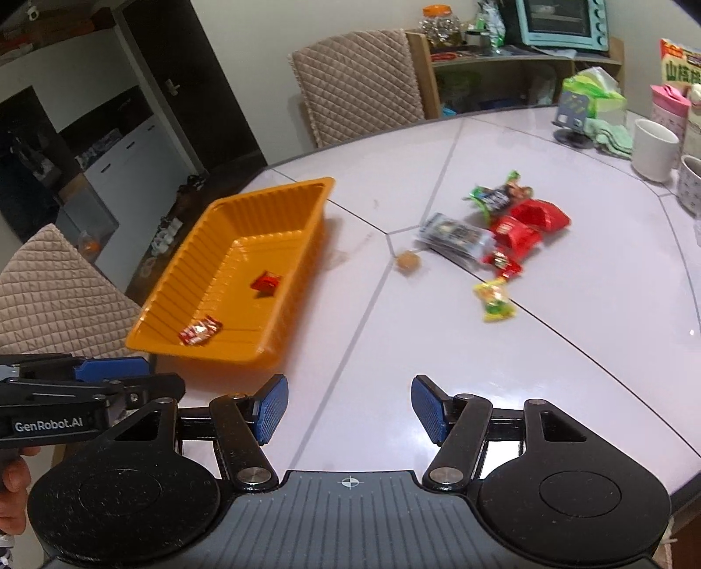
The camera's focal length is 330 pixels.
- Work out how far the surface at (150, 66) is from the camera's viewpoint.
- Around 2025 millimetres.
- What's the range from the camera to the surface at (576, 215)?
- 343 millimetres, roughly.
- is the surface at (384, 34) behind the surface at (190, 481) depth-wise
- Yes
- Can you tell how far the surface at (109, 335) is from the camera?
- Somewhere near 798 millimetres.
